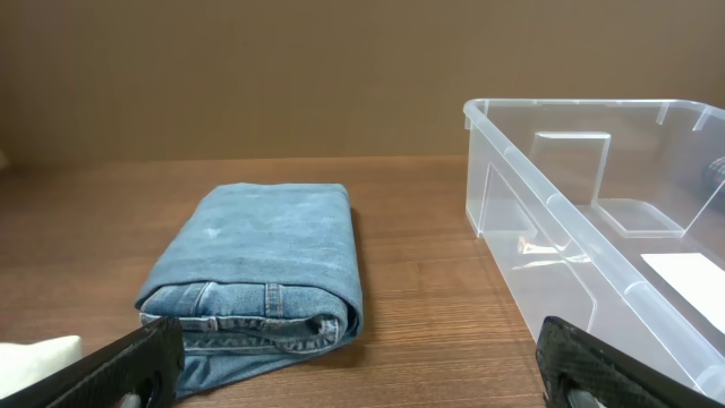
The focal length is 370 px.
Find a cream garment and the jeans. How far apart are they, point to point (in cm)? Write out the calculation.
Cream garment: pixel (33, 362), depth ≈ 21.7 cm
Jeans: pixel (266, 255), depth ≈ 31.6 cm
Offset across the image ≈ 12.4 cm
Depth offset = 31.6 - 21.7 = 9.9 cm
Distance = √(offset across the image² + depth offset²) = √(12.4² + 9.9²) = 15.9 cm
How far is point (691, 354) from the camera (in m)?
0.138
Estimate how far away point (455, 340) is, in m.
0.299
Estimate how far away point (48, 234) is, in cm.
42.5
